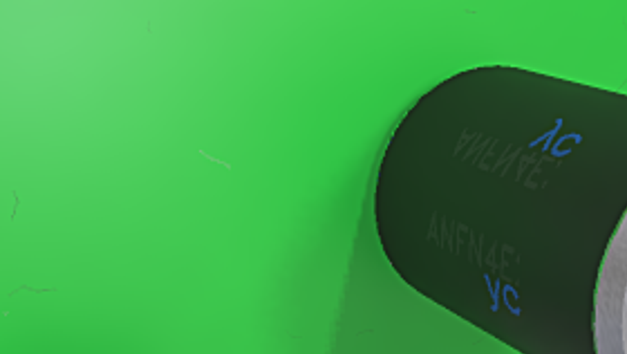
Q1. How far back from the lens is the can at x=621, y=243?
A1. 0.291 metres.

Q2. How far back from the lens is the spot at pixel x=258, y=148?
A2. 0.367 metres.

Q3. How far back from the lens is the spot at pixel x=599, y=32?
A3. 0.409 metres.

Q4. How far back from the lens is the spot at pixel x=3, y=142?
A4. 0.334 metres.

Q5. How far back from the lens is the spot at pixel x=413, y=220?
A5. 0.363 metres.

Q6. How far back from the lens is the spot at pixel x=193, y=63?
A6. 0.353 metres.

Q7. Distance of the can at x=621, y=243 relative to the spot at pixel x=193, y=63?
A7. 0.125 metres.

Q8. At what distance from the camera does the spot at pixel x=21, y=169 appear?
A8. 0.338 metres.

